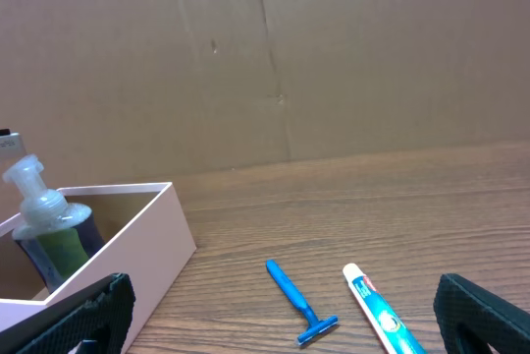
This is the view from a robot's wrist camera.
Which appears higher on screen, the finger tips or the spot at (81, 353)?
the finger tips
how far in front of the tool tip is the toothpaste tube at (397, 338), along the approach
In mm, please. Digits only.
103
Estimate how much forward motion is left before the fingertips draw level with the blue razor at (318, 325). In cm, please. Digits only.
13.0
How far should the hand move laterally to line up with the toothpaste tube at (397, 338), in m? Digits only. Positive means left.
-0.092
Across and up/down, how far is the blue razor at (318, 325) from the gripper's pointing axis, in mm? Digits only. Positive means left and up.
(-34, -168)
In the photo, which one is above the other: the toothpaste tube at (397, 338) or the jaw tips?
the jaw tips
